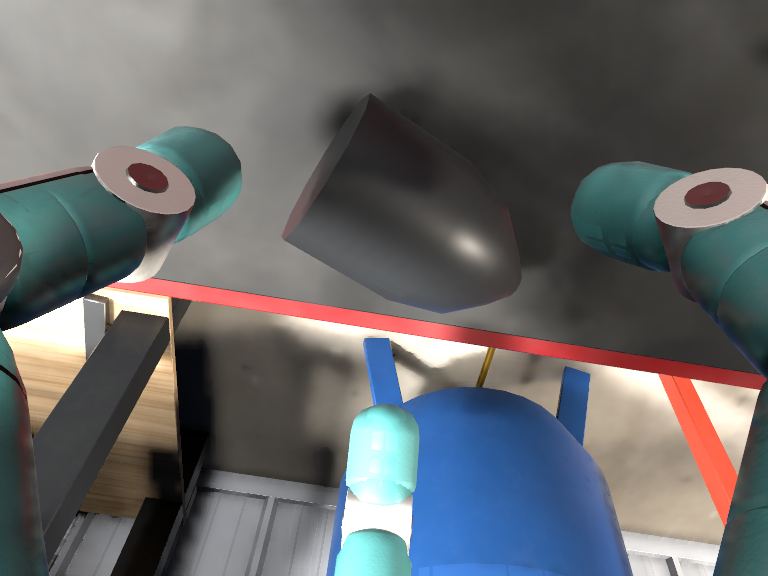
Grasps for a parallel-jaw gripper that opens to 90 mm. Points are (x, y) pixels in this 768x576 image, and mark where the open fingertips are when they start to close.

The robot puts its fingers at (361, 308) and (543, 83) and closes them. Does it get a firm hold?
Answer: Yes

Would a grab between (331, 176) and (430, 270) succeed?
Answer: No

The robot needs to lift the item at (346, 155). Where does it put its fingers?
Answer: [[358, 290], [432, 24]]

